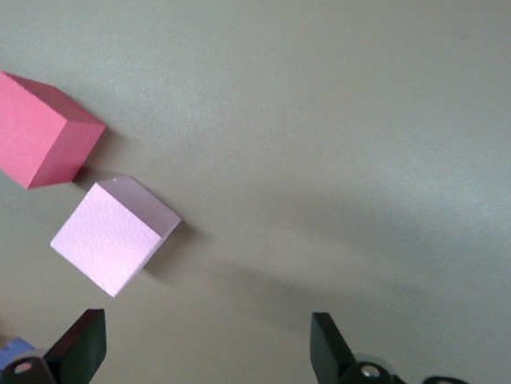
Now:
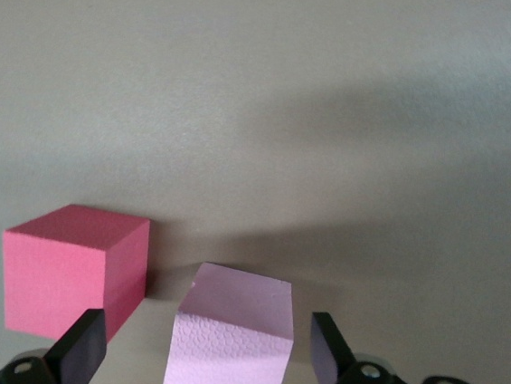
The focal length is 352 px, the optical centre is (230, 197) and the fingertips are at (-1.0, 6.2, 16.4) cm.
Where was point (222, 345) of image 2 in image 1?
[113, 220]
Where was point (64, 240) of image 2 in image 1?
[41, 99]
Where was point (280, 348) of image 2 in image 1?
[151, 239]
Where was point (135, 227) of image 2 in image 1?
[93, 123]
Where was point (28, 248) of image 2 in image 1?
[11, 91]
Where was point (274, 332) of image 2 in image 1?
[152, 227]
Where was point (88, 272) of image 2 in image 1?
[47, 128]
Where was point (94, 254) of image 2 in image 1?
[58, 118]
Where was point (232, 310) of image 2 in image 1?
[133, 204]
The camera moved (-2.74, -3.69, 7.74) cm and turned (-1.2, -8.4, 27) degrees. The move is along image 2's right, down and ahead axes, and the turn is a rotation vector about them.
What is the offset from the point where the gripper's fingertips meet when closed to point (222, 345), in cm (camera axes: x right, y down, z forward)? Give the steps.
In image 1: (113, 220)
Lens distortion: small
Corrected for the turn = (113, 220) rotated by (1.2, 8.4, -27) degrees = (187, 249)
Parallax in y = 249 - 345 = -96 px
Pixels from centre = 249 - 197 = 52 px
Depth = (focal length * move down - pixels from centre * move ahead) / parallax = (352 * (-3.69) - 52 * 7.74) / (-96) = (-1298.88 - 402.48) / (-96) = -1701.36 / (-96) = 17.7 cm
Right of the camera = (x - centre x) * depth / focal length = (222 - 230) * 17.7 / 352 = -0.4 cm
Down from the camera = (y - centre y) * depth / focal length = (345 - 197) * 17.7 / 352 = 7.4 cm
Offset = (right, down, depth) - fingertips = (-0.4, 7.4, 17.7) - (-1.0, 6.2, 16.4) = (0.6, 1.2, 1.3) cm
Would the fingertips close on that exact spot? maybe
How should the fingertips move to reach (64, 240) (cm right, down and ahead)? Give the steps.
In image 1: (41, 99)
Lens distortion: small
Corrected for the turn = (41, 99) rotated by (1.2, 8.4, -27) degrees = (78, 177)
Parallax in y = 177 - 240 = -63 px
Pixels from centre = 177 - 197 = -20 px
Depth = (focal length * move down - pixels from centre * move ahead) / parallax = (352 * (-3.69) - (-20) * 7.74) / (-63) = (-1298.88 - (-154.8)) / (-63) = -1144.08 / (-63) = 18.2 cm
Right of the camera = (x - centre x) * depth / focal length = (64 - 230) * 18.2 / 352 = -8.6 cm
Down from the camera = (y - centre y) * depth / focal length = (240 - 197) * 18.2 / 352 = 2.2 cm
Offset = (right, down, depth) - fingertips = (-8.6, 2.2, 18.2) - (-1.0, 6.2, 16.4) = (-7.6, -4.0, 1.8) cm
Would the fingertips close on that exact spot? no
